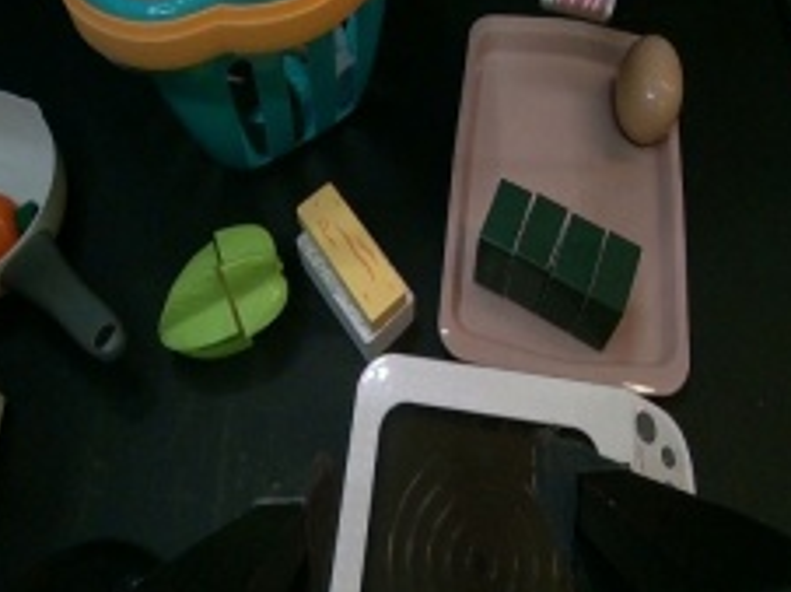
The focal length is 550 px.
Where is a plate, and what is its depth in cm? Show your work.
Pixel: (537, 110)
Opposite edges: (449, 206), (680, 206)
Apparent size = 680 − 449 = 231 px
Physical size ≈ 14.5 cm
Distance from the camera = focal length × physical size / apparent size = 550 × 14.5 / 231 = 34.5 cm
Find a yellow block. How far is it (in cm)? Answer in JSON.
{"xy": [337, 232], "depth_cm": 30.6}
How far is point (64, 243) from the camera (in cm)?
33.7
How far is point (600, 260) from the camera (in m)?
0.293
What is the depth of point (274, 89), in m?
0.306
